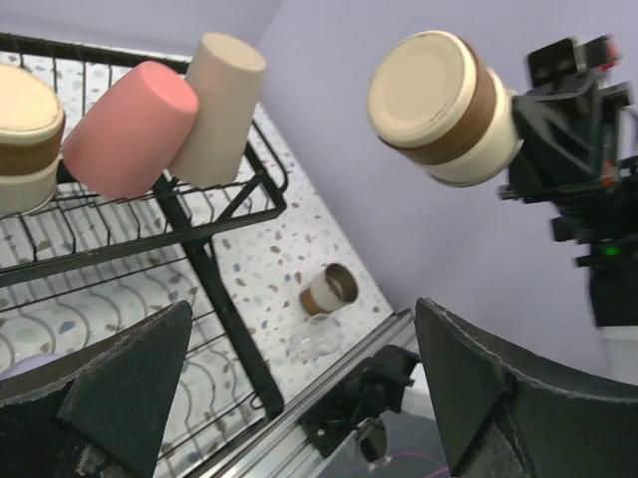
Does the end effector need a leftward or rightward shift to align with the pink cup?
Left, no doubt.
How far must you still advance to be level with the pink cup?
7.2 inches.
